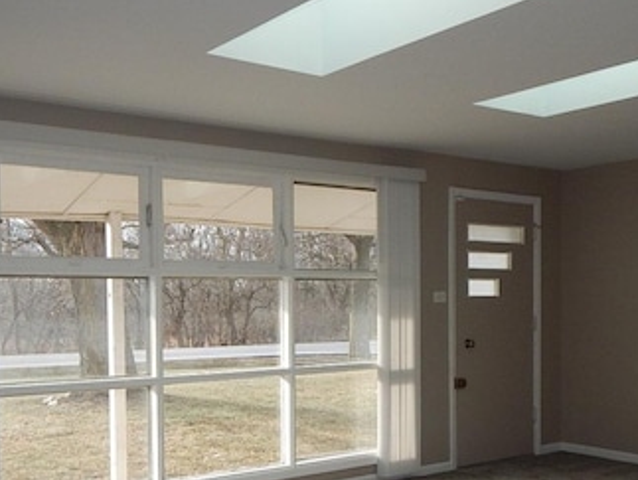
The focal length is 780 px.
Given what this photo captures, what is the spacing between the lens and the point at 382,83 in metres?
4.14

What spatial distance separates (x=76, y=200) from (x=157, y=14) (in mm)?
1841

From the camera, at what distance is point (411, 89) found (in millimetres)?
4259

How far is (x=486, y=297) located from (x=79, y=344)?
3.41 meters

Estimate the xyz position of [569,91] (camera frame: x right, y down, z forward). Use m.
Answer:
(1.51, -0.88, 4.87)

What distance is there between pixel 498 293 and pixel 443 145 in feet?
4.83

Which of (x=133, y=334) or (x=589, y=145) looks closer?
(x=133, y=334)

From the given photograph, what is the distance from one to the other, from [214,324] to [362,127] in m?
1.62

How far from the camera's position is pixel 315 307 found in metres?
5.61

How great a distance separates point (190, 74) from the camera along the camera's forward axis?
12.9 feet

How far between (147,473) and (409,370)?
7.00ft

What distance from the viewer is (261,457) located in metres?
5.27

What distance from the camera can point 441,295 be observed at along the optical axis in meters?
6.17

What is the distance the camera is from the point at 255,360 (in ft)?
17.4

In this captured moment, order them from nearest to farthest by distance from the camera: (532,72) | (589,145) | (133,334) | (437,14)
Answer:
1. (437,14)
2. (532,72)
3. (133,334)
4. (589,145)

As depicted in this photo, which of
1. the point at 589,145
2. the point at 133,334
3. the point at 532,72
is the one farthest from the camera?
the point at 589,145

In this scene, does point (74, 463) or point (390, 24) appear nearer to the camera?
point (390, 24)

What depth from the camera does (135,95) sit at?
171 inches

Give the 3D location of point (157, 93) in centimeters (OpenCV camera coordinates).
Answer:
(-87, -78, 429)

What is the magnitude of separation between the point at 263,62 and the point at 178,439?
2496 mm

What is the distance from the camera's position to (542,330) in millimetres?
6846

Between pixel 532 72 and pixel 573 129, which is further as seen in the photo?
pixel 573 129

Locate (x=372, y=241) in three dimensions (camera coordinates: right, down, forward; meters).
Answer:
(0.40, 0.02, 5.90)
